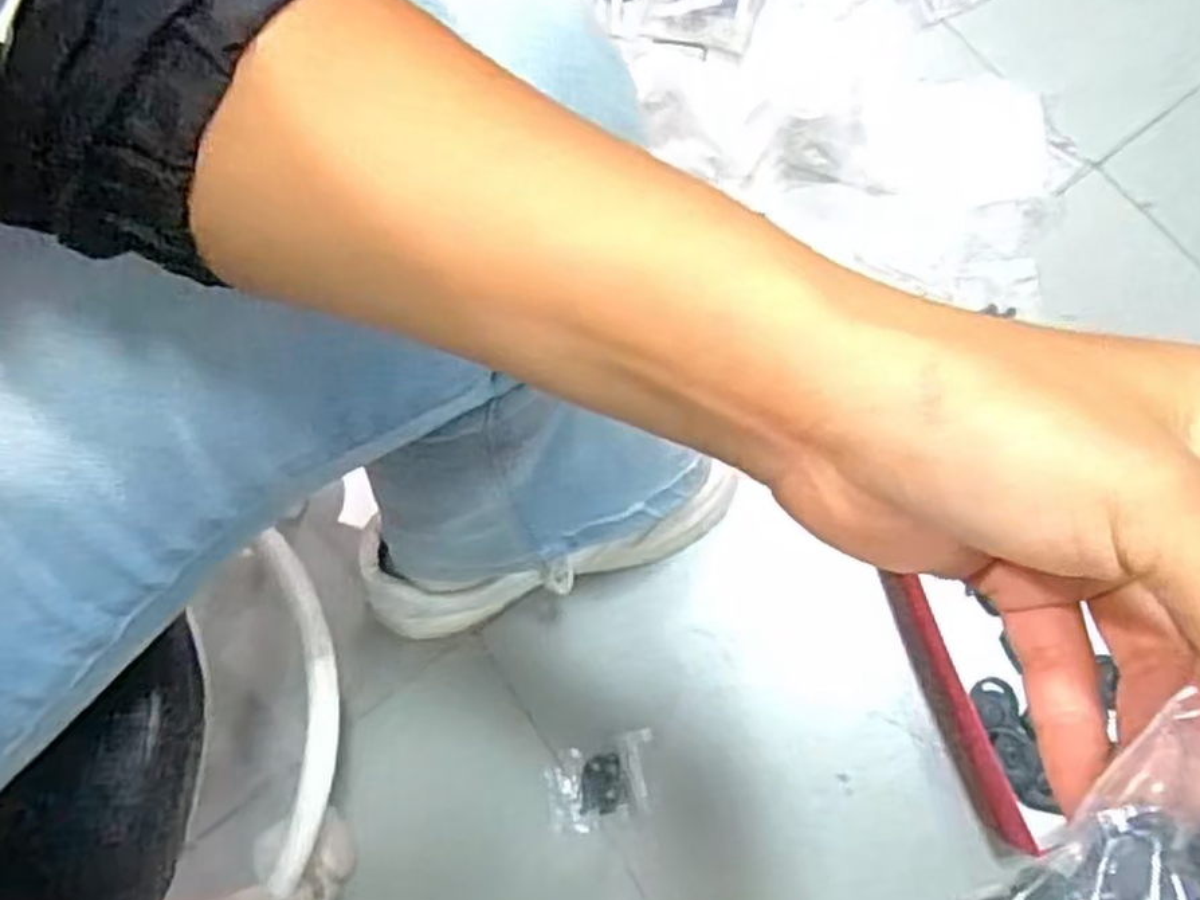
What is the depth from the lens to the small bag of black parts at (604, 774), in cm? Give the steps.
Edges: (545, 781), (645, 781)
True span across the view ≈ 6.4 cm
Span in pixels = 645 - 545 = 100 px
Focal length ≈ 930 px
Depth = focal length * true span / span in pixels = 930 * 6.4 / 100 = 59.5 cm
